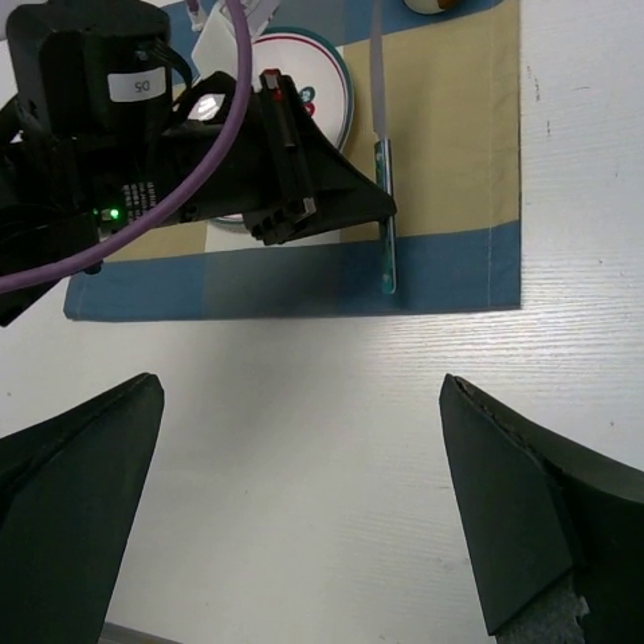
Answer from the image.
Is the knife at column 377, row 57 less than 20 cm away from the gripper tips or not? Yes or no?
no
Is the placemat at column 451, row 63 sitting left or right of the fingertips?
right
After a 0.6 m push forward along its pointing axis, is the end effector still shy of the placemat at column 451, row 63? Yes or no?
no
